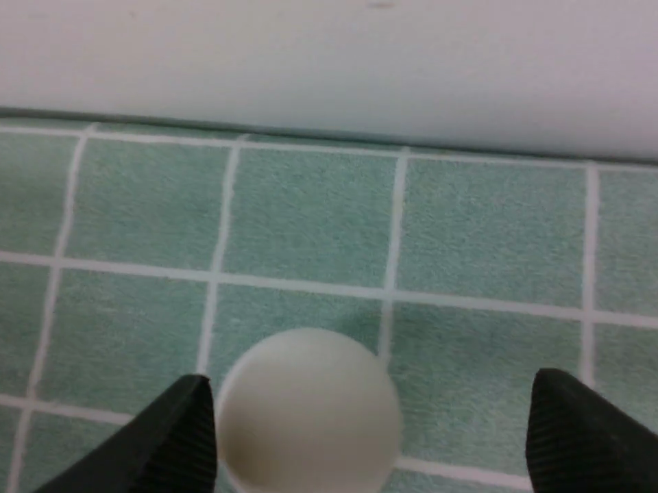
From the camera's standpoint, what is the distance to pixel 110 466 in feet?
0.276

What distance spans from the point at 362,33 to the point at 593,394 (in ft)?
0.316

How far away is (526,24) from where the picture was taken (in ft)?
0.440

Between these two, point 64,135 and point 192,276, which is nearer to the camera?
point 192,276

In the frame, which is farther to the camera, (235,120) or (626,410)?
(235,120)

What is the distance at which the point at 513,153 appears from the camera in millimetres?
173

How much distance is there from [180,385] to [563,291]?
98 mm

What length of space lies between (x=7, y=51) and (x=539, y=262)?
169 mm

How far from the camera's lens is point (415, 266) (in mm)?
166

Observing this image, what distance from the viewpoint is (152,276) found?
0.183 metres

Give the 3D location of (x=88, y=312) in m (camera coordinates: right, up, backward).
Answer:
(-0.070, -0.019, -0.185)

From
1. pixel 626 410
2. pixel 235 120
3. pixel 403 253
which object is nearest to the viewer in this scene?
pixel 626 410

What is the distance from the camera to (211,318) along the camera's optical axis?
0.575 ft

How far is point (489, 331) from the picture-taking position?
15.7 cm

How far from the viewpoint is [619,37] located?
132 mm

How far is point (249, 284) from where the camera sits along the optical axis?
0.175 metres

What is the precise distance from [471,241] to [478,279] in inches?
0.42

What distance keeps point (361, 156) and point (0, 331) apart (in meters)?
0.120

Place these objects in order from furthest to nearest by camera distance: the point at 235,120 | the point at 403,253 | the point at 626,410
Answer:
1. the point at 235,120
2. the point at 403,253
3. the point at 626,410

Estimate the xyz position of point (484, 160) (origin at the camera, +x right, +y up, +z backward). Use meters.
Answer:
(0.043, 0.024, -0.170)

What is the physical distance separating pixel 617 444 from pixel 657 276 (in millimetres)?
81

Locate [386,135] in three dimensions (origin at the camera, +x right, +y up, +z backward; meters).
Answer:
(0.017, 0.032, -0.181)

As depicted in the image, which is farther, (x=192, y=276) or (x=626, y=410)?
(x=192, y=276)
